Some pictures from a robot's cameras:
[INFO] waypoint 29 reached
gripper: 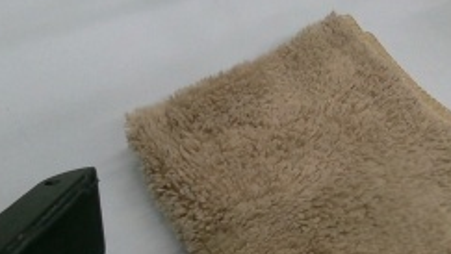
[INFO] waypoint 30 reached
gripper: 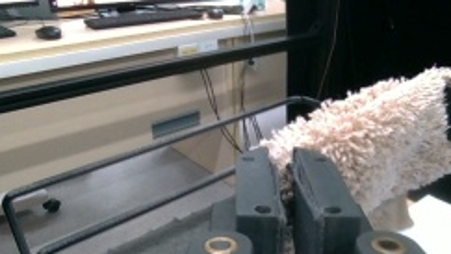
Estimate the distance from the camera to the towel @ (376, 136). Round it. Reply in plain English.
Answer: Somewhere near 14 cm.
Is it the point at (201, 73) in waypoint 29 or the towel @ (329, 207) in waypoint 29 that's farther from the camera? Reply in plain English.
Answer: The more distant is the point at (201, 73) in waypoint 29.
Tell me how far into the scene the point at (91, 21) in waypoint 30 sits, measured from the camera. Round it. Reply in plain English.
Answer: Close to 147 cm.
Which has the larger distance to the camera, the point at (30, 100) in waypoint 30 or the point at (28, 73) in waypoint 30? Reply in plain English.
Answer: The point at (28, 73) in waypoint 30, I'd say.
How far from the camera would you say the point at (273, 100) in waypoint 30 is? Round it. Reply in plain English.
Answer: Depth: 181 cm.
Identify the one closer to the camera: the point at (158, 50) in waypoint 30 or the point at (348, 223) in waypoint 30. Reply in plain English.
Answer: The point at (348, 223) in waypoint 30 is nearer the lens.
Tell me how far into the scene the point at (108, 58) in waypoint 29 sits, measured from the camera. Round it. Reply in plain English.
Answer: 19 cm, roughly.
